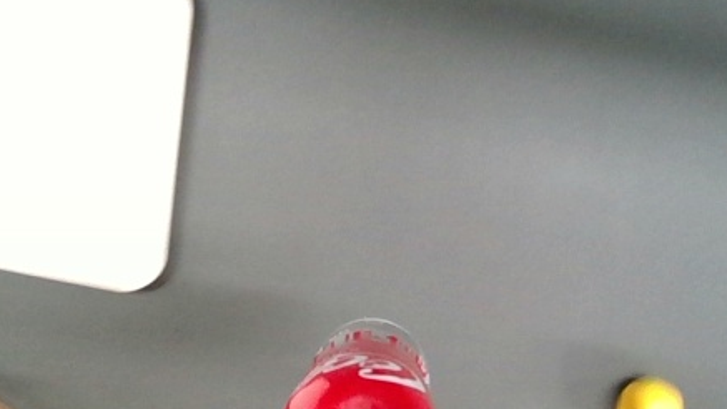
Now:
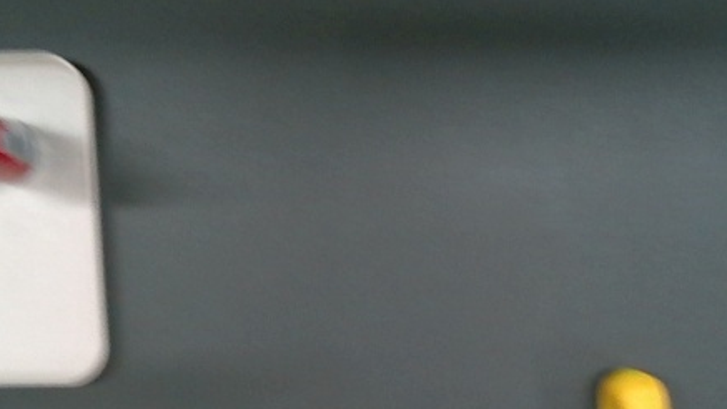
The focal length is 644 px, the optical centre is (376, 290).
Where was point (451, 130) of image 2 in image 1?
[541, 119]
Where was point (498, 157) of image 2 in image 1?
[579, 154]
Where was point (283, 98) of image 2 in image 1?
[385, 53]
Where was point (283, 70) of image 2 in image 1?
[391, 25]
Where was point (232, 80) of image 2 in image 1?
[338, 24]
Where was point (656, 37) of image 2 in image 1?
out of view
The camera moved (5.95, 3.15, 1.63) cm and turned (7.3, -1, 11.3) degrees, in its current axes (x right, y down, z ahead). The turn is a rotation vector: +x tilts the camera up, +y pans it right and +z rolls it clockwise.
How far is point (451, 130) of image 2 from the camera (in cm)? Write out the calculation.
In image 1: (541, 119)
Lens distortion: small
Corrected for the turn = (541, 119) rotated by (-7.3, 1, -11.3) degrees = (520, 174)
Disparity in x = 520 - 451 = 69 px
Pixels from centre = 520 - 376 = 144 px
Depth = (focal length × move right - pixels from centre × move ahead) / disparity = (644 × 5.95 - 144 × 1.63) / 69 = (3831.8 - 234.72) / 69 = 3597.08 / 69 = 52.1 cm
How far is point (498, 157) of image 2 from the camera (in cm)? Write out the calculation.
In image 1: (579, 154)
Lens distortion: small
Corrected for the turn = (579, 154) rotated by (-7.3, 1, -11.3) degrees = (565, 200)
Disparity in x = 565 - 498 = 67 px
Pixels from centre = 565 - 376 = 189 px
Depth = (focal length × move right - pixels from centre × move ahead) / disparity = (644 × 5.95 - 189 × 1.63) / 67 = (3831.8 - 308.07) / 67 = 3523.73 / 67 = 52.6 cm
